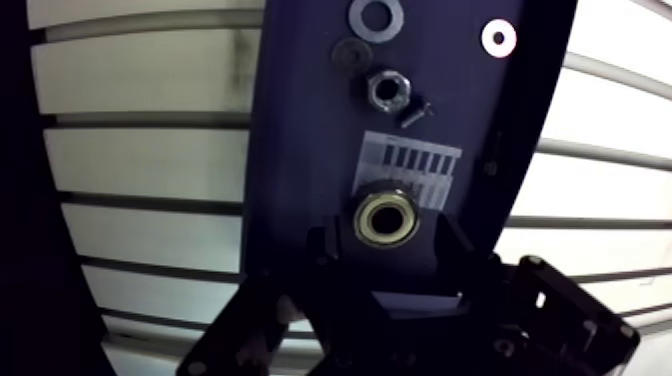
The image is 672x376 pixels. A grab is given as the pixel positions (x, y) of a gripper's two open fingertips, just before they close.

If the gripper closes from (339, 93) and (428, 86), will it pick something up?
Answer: Yes

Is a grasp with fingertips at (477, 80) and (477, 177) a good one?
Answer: No

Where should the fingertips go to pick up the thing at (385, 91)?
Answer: [[345, 111], [421, 61]]

